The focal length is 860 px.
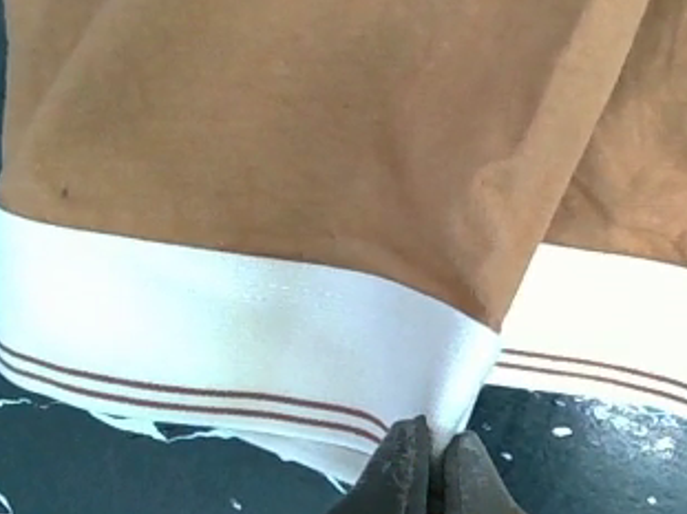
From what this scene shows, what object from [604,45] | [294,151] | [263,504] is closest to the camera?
[604,45]

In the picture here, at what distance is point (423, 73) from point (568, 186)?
0.121 ft

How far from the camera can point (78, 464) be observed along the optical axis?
227 millimetres

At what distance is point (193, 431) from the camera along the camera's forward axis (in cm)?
22.0

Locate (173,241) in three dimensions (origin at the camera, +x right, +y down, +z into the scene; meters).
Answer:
(-0.035, -0.003, 0.186)

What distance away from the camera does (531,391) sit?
205 millimetres

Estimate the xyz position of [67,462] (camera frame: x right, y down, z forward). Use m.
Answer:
(-0.070, 0.053, 0.227)

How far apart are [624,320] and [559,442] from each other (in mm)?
44

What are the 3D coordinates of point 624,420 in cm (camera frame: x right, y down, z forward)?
(6.9, 4.0, 20.4)

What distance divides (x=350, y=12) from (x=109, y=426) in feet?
0.40

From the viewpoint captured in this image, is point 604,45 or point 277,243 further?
point 277,243

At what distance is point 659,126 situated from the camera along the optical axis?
0.17 m

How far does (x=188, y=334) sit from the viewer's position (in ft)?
0.61

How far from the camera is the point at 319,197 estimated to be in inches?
6.92

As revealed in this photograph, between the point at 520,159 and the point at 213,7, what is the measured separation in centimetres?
6.9

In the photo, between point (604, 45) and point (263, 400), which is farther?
point (263, 400)

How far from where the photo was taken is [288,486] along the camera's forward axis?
22.0 centimetres

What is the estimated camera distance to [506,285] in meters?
0.16

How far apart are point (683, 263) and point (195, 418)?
0.360 feet

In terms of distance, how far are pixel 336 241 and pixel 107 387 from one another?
0.201 ft

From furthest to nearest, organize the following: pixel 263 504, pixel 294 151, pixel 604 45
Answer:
pixel 263 504 → pixel 294 151 → pixel 604 45

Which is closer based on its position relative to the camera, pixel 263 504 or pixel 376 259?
pixel 376 259

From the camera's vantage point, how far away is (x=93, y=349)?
192 mm
